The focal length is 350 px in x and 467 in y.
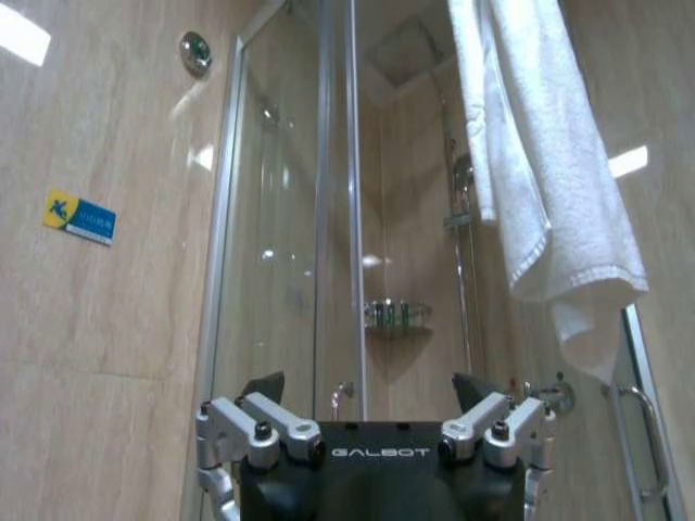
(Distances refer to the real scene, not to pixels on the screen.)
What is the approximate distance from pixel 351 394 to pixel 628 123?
3.959ft

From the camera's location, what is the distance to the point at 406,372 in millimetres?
1561

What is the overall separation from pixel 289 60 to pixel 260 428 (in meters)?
1.007

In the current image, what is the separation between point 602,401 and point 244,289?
1080mm

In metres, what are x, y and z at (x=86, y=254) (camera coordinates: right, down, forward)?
(-0.573, -0.015, 0.765)

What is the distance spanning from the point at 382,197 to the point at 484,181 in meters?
1.193

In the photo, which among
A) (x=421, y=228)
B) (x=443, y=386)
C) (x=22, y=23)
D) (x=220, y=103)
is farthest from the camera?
(x=421, y=228)

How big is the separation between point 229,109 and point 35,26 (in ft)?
1.492

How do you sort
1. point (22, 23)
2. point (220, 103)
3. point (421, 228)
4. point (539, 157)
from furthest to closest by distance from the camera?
point (421, 228)
point (220, 103)
point (22, 23)
point (539, 157)

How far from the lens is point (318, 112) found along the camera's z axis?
0.824 m

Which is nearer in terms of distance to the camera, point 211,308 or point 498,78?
point 498,78

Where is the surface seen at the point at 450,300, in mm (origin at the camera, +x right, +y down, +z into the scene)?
(422, 113, 1485)

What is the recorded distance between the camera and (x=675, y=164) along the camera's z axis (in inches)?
42.65

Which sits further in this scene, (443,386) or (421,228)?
(421,228)

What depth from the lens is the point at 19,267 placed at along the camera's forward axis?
0.677 meters

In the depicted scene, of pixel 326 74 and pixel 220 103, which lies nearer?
pixel 326 74

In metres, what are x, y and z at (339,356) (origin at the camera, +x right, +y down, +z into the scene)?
(-0.020, 0.132, 0.678)

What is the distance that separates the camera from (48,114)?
752 mm

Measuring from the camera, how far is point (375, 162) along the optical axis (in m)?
1.844

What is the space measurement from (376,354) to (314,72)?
38.77 inches

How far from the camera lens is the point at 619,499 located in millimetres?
1008

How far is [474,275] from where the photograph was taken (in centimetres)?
142.7

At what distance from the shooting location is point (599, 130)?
1237 millimetres
